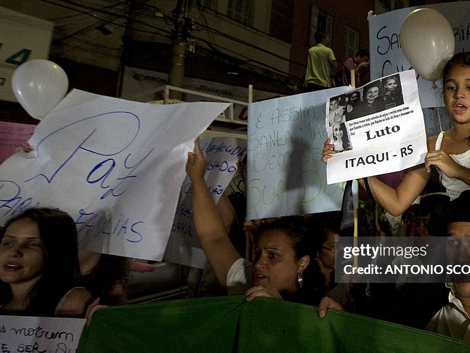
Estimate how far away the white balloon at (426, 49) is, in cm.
194.8
